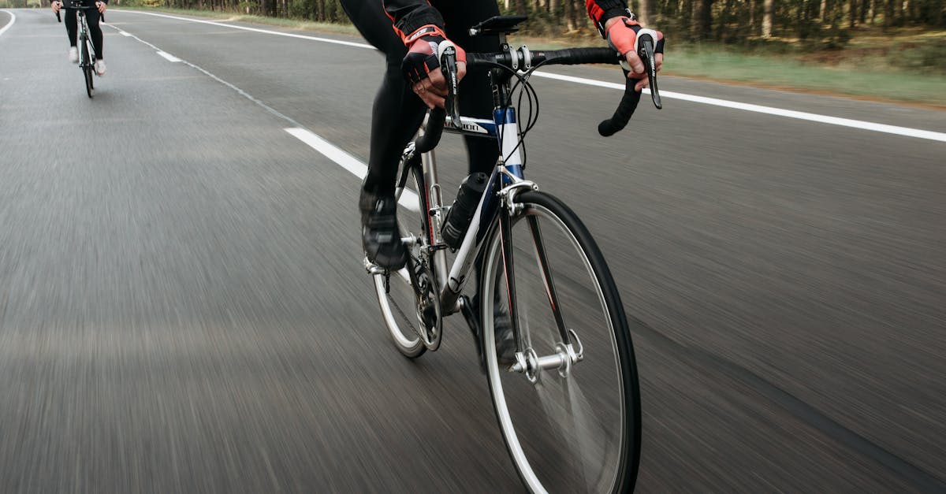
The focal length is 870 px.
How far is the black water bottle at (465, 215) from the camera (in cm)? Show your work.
Endpoints: (480, 172), (447, 246)
True size ≈ 23.5 cm
Size in pixels = √((480 − 447)² + (246 − 172)²) = 81 px
Distance = focal length × true size ÷ size in pixels = 870 × 23.5 ÷ 81 = 252.4 cm
